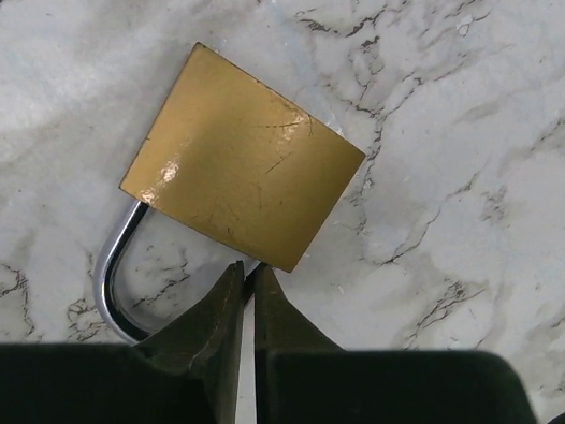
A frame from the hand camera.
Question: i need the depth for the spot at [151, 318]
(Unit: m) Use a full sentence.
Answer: The distance between the lens and the spot at [151, 318] is 0.156 m.

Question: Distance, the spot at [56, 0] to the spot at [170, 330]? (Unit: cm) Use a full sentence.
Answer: The spot at [56, 0] and the spot at [170, 330] are 10.3 cm apart.

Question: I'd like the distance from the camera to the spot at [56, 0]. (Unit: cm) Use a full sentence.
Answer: The distance between the lens and the spot at [56, 0] is 12.1 cm.

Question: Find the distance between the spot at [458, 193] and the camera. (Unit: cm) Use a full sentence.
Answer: The z-distance from the camera to the spot at [458, 193] is 17.6 cm.

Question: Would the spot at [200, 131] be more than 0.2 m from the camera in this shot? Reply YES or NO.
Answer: NO

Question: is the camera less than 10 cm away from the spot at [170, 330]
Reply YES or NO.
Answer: YES

